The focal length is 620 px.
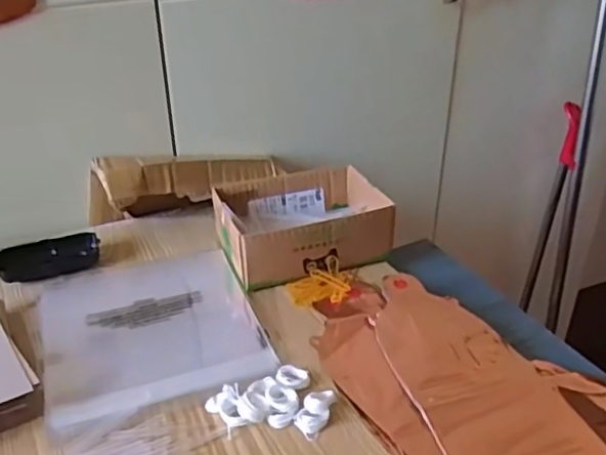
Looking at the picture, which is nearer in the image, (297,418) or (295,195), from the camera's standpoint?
(297,418)

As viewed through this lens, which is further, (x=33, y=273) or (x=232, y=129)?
(x=232, y=129)

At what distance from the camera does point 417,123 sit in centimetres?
103.9

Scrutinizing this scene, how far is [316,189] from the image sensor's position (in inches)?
31.29

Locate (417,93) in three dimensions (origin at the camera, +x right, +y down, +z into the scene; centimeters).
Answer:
(18.5, -21.6, 100.3)

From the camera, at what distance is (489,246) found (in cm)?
131.6

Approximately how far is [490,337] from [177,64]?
50.2 centimetres

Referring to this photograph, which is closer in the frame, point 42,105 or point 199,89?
point 42,105

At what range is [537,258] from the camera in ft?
4.209

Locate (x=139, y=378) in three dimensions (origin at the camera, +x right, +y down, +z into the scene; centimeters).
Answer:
(-14.9, 13.8, 56.6)

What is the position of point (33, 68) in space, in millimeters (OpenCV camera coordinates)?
(-308, -182, 708)

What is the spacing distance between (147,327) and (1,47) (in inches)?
13.82

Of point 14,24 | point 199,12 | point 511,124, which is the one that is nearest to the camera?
point 14,24

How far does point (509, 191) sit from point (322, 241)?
74.2 centimetres

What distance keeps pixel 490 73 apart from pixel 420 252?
561mm

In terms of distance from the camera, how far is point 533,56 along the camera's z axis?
1178mm

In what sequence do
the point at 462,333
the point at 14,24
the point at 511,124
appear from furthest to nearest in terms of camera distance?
the point at 511,124 → the point at 14,24 → the point at 462,333

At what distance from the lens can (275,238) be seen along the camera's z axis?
2.138ft

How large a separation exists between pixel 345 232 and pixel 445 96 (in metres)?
0.447

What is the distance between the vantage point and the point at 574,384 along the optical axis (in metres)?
0.558

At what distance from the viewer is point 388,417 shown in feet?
1.707

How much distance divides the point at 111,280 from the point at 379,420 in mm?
354

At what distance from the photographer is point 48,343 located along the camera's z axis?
0.601 m
